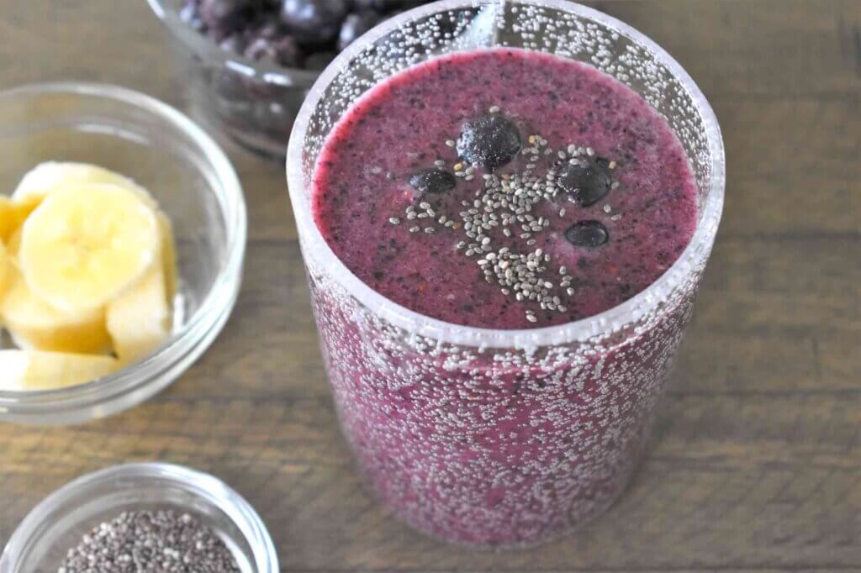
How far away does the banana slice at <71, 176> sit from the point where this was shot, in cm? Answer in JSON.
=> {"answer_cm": 45.1}
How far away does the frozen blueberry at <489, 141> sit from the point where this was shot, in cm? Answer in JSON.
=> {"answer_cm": 37.8}
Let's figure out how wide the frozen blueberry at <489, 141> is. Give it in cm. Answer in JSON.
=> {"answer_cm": 1.2}
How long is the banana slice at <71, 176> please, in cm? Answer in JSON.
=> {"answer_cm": 3.1}
